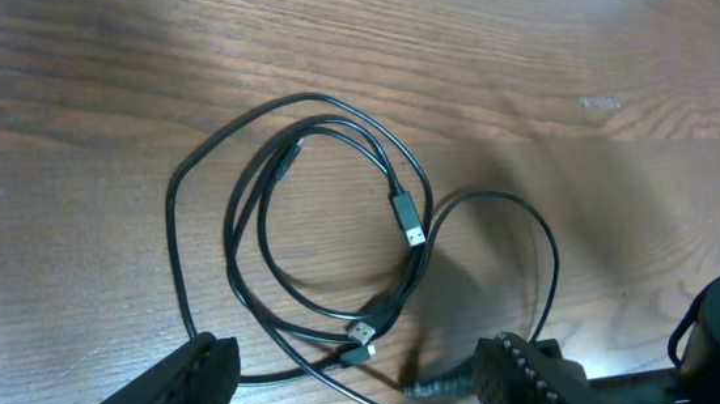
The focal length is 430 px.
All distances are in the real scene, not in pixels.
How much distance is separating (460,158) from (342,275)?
14.9 cm

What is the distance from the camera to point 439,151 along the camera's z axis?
351mm

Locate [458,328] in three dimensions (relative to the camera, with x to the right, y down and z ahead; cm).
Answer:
(7.8, 10.0, 33.3)

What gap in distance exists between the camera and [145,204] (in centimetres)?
23.3

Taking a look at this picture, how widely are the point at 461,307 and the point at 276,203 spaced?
171mm

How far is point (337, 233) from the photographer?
0.291m

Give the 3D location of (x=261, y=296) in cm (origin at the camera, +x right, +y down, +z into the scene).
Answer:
(-6.0, 5.7, 25.8)

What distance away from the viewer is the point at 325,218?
11.36 inches

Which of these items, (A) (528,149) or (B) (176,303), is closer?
(B) (176,303)

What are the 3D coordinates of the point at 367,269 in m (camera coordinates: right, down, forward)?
(0.005, 0.048, 0.299)

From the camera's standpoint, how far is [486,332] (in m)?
0.347

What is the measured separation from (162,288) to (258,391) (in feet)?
0.271

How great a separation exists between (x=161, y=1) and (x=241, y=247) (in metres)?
0.156

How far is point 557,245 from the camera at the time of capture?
41.1cm

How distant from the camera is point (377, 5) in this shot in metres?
0.342

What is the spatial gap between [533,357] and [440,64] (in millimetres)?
326

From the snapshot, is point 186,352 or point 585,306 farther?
point 585,306

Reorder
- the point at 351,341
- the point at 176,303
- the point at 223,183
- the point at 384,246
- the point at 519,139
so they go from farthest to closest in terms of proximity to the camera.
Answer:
the point at 519,139 → the point at 384,246 → the point at 351,341 → the point at 223,183 → the point at 176,303

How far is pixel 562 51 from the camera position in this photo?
1.537 feet

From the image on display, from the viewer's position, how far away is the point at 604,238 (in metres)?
0.455

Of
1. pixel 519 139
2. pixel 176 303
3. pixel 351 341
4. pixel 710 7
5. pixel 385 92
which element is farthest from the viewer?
pixel 710 7

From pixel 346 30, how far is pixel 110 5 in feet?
0.511

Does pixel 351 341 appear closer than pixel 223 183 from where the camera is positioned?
No
